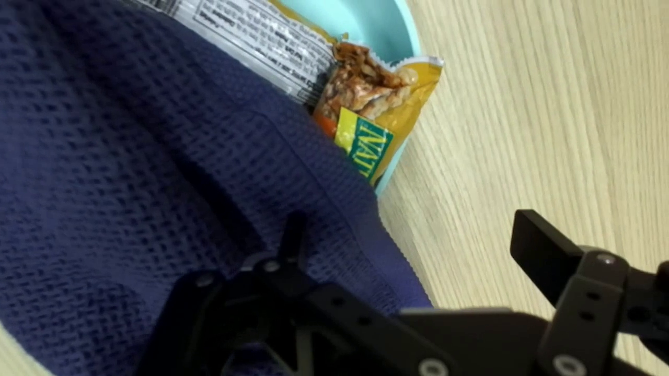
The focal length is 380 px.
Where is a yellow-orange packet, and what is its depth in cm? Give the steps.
Pixel: (377, 93)
Opposite edges: (321, 96), (414, 124)
Size in pixels = sqrt((414 - 321)**2 + (124 - 96)**2) = 97 px
Actual size ~ 4.1 cm
Distance from the camera = focal length * actual size / size in pixels = 380 * 4.1 / 97 = 16.1 cm
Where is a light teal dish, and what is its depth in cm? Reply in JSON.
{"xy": [377, 24], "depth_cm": 17.8}
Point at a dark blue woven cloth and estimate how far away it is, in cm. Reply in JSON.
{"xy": [165, 158], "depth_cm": 12.9}
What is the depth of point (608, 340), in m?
0.074
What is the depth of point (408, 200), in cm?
22.0
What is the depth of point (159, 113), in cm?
13.0
